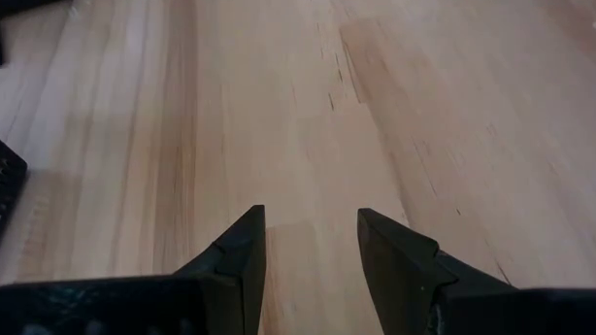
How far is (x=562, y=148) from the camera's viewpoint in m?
0.15

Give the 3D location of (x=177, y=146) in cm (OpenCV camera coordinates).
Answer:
(-8.1, -1.4, 21.0)

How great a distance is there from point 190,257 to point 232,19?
0.19m

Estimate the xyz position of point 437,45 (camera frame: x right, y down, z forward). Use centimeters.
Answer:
(9.0, -7.9, 20.2)

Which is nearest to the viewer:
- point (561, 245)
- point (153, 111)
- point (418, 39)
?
point (561, 245)

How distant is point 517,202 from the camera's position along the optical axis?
14.8cm

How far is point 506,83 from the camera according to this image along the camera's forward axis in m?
0.18

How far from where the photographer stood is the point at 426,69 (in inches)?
7.69

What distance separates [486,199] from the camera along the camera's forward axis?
0.496 feet

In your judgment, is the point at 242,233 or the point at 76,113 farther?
the point at 76,113

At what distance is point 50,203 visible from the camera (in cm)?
21.0

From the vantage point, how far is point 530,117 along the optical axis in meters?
0.17

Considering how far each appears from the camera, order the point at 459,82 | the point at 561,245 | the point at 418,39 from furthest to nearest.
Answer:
the point at 418,39, the point at 459,82, the point at 561,245

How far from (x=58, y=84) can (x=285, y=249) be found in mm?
255

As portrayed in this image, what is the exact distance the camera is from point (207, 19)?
0.27 meters

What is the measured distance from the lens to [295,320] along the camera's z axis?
144mm

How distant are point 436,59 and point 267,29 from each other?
0.13 metres

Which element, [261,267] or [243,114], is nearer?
[261,267]

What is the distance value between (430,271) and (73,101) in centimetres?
29.5

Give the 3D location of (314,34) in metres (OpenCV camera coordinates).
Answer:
(0.012, -0.098, 0.231)

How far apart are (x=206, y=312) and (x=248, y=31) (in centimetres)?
24.3

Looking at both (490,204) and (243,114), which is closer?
(490,204)
